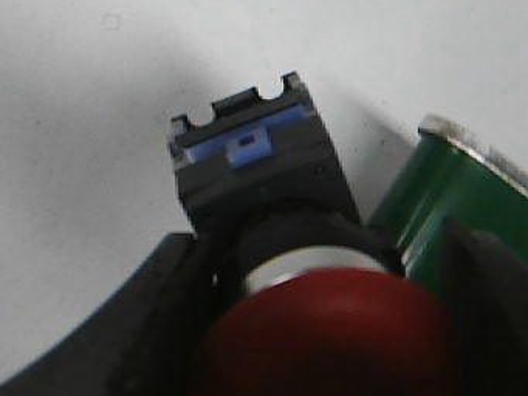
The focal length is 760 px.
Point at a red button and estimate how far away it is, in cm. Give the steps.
Position in the image: (324, 390)
Endpoints: (194, 385), (454, 385)
Span in the image = 454 − 194 = 260 px
Real span ≈ 3.5 cm
Distance = focal length × real span ÷ span in the image = 760 × 3.5 ÷ 260 = 10.2 cm
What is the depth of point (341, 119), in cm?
25.6
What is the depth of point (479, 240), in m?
0.110
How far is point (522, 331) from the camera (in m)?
0.082
